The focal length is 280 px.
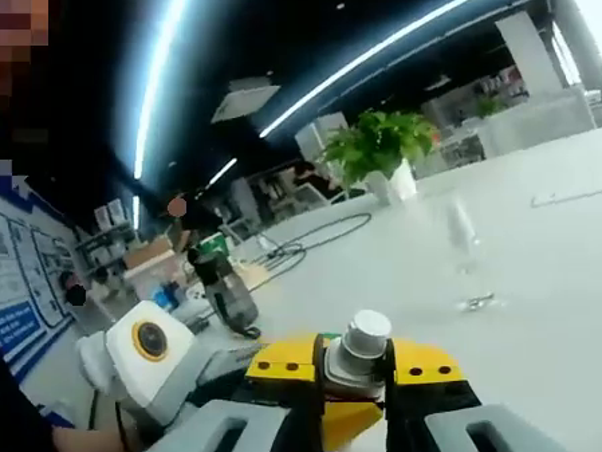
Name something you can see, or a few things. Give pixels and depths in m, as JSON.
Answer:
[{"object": "tabletop", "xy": [594, 260], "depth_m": 0.169}]

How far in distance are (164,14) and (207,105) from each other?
198.5cm

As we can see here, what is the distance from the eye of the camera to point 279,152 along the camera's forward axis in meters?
5.596

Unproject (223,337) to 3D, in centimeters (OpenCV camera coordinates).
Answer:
(-14.5, 19.6, 46.8)

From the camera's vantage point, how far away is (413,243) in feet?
1.667

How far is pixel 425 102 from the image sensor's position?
4.509 metres

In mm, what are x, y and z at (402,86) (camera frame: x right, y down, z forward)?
(1795, -2586, 4552)

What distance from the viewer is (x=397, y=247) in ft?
1.741

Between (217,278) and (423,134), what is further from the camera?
(423,134)

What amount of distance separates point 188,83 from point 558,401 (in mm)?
3808

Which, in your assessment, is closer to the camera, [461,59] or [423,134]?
[423,134]

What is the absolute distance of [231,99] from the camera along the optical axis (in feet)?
12.166

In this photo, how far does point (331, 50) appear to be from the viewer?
3.357 metres

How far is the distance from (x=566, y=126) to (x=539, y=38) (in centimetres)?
459.3

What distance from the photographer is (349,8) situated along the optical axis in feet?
8.291

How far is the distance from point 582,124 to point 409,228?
0.849m

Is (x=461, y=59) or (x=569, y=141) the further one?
(x=461, y=59)

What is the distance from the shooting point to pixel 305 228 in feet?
4.256
